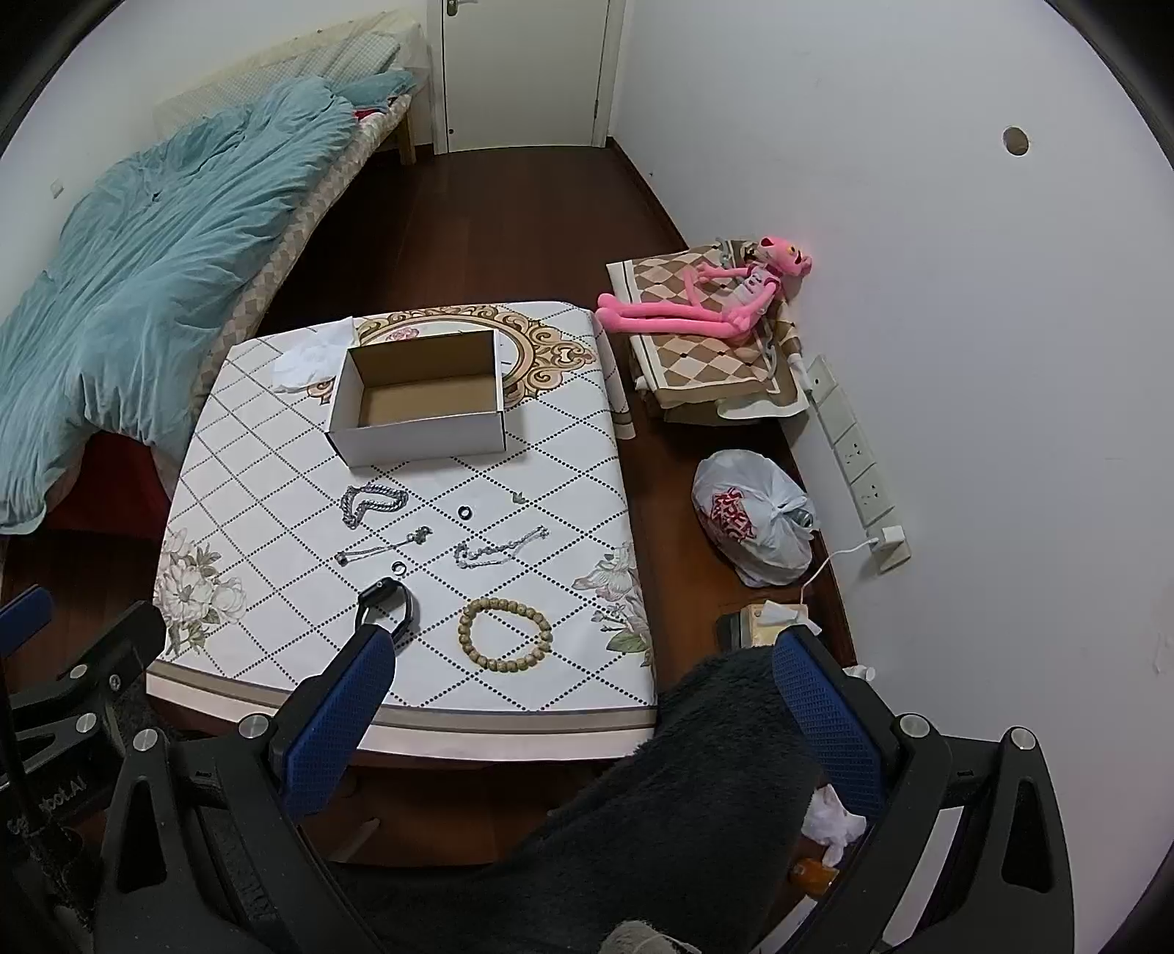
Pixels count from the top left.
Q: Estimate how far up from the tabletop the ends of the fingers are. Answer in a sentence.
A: The drop is 27.9 centimeters.
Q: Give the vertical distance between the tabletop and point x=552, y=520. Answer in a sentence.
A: Its height is 0.0 centimeters.
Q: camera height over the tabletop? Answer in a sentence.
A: It's 41.0 centimeters up.
